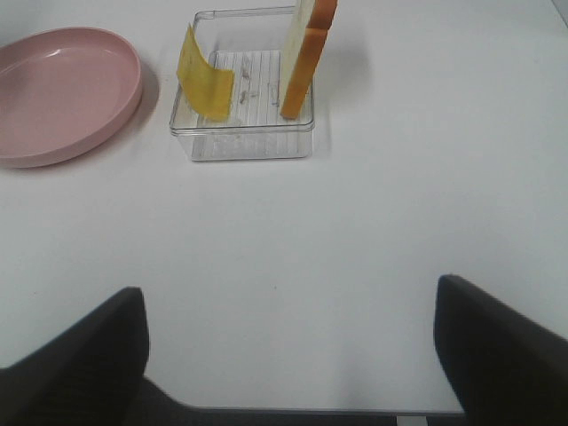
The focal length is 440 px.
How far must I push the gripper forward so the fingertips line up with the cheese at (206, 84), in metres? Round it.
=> I'd say 0.40 metres.
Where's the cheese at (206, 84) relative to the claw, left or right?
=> Hmm, left.
